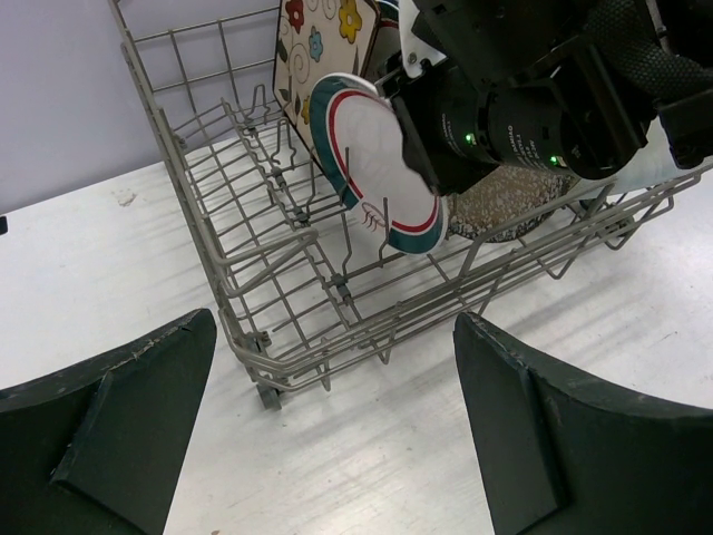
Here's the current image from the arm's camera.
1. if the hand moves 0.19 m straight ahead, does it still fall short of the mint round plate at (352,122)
yep
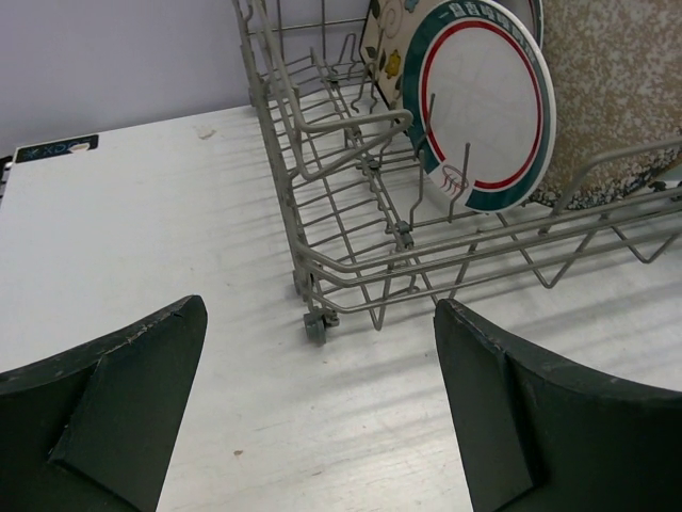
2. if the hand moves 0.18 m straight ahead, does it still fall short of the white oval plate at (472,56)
yep
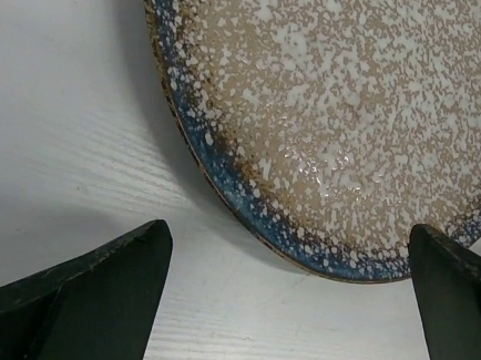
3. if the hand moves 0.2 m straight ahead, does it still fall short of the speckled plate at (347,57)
nope
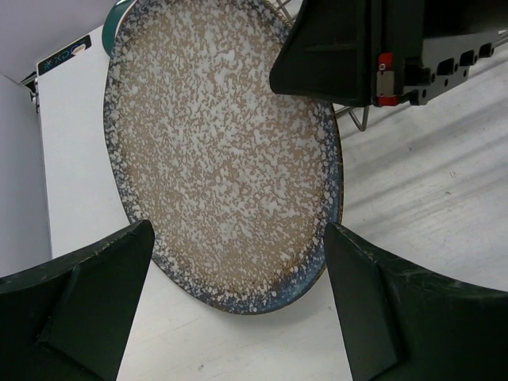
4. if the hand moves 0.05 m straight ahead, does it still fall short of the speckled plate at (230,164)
yep
